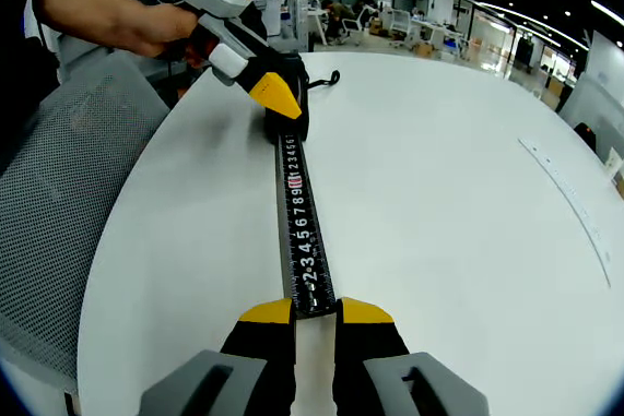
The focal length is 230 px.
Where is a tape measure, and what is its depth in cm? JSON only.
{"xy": [305, 264], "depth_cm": 12.6}
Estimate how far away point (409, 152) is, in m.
0.229
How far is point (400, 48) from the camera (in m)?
3.468
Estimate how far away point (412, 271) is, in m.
0.140
